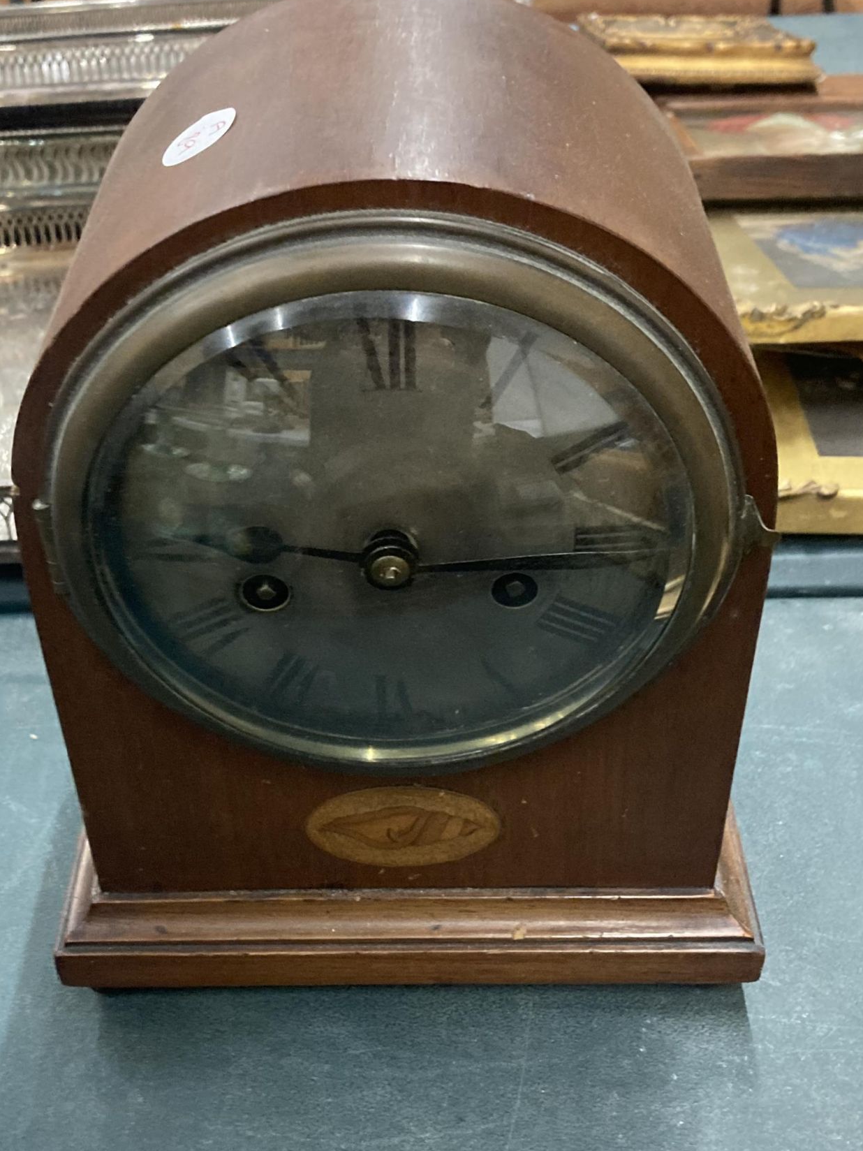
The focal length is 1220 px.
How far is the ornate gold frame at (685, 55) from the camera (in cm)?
79.2
